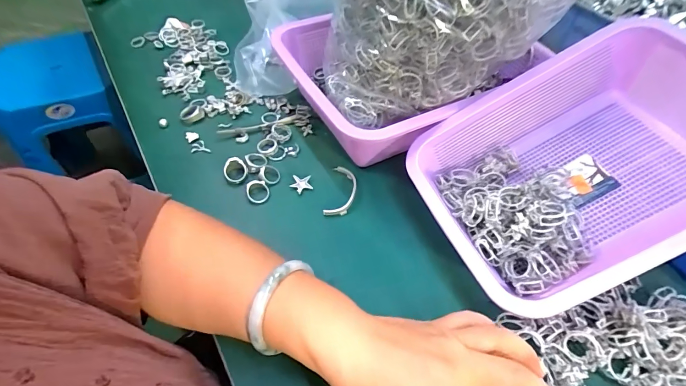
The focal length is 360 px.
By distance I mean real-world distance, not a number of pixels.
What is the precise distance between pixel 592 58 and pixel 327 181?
0.29 m

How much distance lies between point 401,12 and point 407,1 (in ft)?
0.04

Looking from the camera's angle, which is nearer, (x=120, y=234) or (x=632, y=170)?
(x=120, y=234)

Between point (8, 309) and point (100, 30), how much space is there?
0.53 m

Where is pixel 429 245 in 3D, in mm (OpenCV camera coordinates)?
(87, 53, 363)

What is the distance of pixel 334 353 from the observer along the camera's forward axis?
22.4 cm

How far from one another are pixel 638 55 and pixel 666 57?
0.071 feet

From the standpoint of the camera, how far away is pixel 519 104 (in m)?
0.36

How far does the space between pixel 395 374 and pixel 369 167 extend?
241 millimetres

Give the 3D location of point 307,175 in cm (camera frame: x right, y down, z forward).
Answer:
(-3.9, -1.9, 39.6)

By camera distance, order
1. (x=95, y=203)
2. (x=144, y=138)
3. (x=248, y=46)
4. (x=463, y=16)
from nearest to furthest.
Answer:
(x=95, y=203) → (x=463, y=16) → (x=144, y=138) → (x=248, y=46)

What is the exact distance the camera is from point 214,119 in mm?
442

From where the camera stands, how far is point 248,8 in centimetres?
49.0

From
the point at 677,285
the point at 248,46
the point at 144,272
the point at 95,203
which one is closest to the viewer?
the point at 95,203

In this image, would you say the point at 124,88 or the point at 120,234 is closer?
the point at 120,234

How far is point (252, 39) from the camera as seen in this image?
0.47m

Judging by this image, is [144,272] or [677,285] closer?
[144,272]

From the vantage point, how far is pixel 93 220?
226mm

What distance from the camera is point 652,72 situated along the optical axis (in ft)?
1.14

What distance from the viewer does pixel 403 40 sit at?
30.7 centimetres

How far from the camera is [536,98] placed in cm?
36.2

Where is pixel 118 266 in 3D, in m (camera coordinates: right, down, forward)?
(-0.143, 0.047, 0.230)

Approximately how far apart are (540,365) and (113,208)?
293 mm
